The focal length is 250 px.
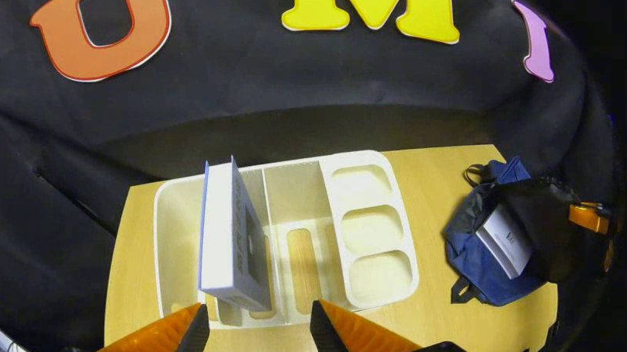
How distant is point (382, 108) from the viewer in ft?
1.514

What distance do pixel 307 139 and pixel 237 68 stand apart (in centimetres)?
22.0

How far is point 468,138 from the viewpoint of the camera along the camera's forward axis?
0.602 meters

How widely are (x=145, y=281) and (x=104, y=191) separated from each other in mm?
380

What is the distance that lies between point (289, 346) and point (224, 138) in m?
0.453

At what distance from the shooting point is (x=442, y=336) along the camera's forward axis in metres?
0.329

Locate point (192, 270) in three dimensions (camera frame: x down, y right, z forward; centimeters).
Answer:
(17.7, -19.8, 34.2)

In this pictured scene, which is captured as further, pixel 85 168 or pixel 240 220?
pixel 85 168

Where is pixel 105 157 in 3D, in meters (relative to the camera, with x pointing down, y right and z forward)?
(-0.070, -0.478, 0.422)

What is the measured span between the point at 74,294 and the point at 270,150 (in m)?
0.799

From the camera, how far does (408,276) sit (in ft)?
0.909

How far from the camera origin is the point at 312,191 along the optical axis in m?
0.395

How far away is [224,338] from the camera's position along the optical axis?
300 millimetres

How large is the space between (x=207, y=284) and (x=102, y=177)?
0.577 metres

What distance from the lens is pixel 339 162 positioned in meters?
0.333

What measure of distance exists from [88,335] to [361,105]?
1.126m

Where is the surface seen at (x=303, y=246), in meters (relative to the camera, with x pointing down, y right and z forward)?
(0.145, -0.015, 0.433)

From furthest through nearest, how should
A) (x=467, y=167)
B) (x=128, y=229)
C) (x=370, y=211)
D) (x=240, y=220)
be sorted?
(x=467, y=167)
(x=128, y=229)
(x=370, y=211)
(x=240, y=220)

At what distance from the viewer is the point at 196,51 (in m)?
0.307

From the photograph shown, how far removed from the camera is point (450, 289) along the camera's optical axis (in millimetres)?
392

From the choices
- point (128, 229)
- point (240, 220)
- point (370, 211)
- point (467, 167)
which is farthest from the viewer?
point (467, 167)

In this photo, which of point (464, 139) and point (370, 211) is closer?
point (370, 211)

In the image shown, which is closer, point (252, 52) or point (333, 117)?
point (252, 52)
